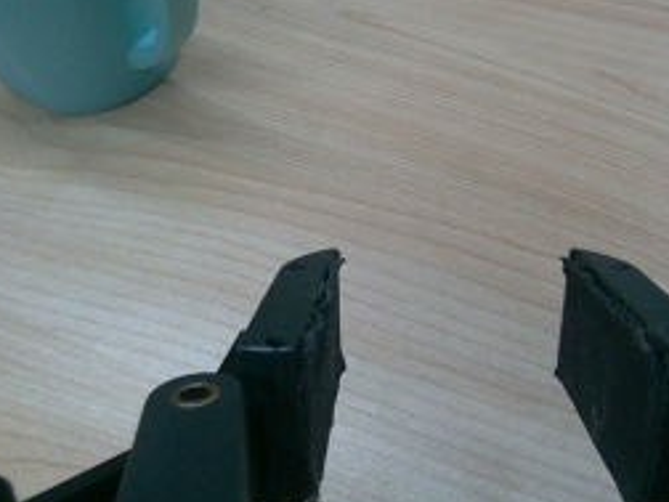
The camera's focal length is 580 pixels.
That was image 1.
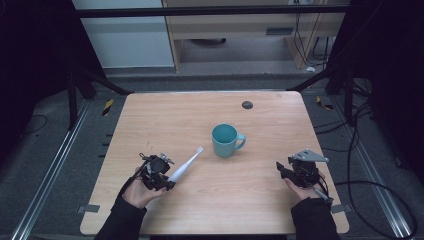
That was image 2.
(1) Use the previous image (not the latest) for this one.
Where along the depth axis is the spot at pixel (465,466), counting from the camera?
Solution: 146 millimetres.
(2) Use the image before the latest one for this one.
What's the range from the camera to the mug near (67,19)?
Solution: 204 millimetres.
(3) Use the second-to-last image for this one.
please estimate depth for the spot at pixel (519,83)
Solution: 226 millimetres.
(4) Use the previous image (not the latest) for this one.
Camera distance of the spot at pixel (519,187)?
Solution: 196 millimetres.
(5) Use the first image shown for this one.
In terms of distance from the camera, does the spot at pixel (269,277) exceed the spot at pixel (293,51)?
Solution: No.
